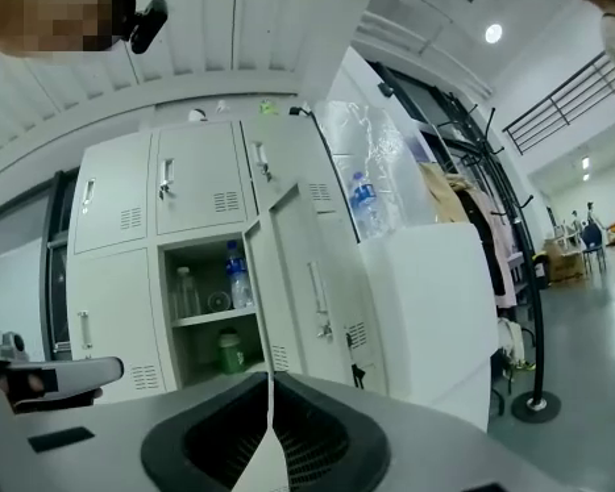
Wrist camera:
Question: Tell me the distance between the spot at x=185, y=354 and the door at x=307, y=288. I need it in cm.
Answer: 46.2

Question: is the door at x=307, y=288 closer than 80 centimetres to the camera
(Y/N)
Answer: Y.

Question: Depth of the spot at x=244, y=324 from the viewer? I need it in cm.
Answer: 68.7

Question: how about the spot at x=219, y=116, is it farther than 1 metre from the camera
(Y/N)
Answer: N.

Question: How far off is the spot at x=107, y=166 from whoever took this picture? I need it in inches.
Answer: 18.1

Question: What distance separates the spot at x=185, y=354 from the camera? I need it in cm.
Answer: 47.6

